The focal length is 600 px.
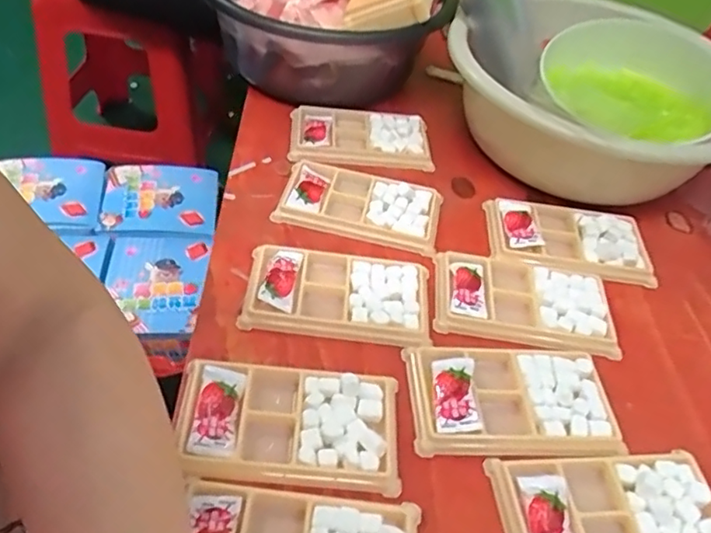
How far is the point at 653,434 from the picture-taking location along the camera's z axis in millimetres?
426

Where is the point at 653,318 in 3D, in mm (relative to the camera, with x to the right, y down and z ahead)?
(231, 41, 475)

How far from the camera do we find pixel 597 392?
41.5cm

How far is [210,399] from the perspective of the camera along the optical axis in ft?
1.219

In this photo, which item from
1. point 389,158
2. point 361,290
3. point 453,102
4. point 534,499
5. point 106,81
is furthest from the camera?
point 106,81

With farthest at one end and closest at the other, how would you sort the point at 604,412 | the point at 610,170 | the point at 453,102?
the point at 453,102, the point at 610,170, the point at 604,412

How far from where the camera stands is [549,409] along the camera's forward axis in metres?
0.399

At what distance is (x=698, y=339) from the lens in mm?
481

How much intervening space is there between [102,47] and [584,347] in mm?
1704

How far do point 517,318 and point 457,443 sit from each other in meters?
0.119

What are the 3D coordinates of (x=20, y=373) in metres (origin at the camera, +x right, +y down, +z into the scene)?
(-0.142, 0.045, 0.249)

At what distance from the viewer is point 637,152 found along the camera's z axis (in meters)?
0.482

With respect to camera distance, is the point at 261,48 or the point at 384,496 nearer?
the point at 384,496

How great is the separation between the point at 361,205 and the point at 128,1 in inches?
32.34

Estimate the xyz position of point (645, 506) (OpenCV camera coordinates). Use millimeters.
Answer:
(170, 142, 361)

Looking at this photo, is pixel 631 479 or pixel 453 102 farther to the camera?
pixel 453 102

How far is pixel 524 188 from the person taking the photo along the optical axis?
557 millimetres

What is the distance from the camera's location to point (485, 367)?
0.423 metres

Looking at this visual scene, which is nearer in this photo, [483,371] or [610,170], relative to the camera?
[483,371]

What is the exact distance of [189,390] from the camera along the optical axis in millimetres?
377

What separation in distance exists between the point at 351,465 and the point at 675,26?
531mm

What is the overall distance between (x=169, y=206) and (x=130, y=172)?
9.8 cm

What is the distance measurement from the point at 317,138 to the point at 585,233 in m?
0.257
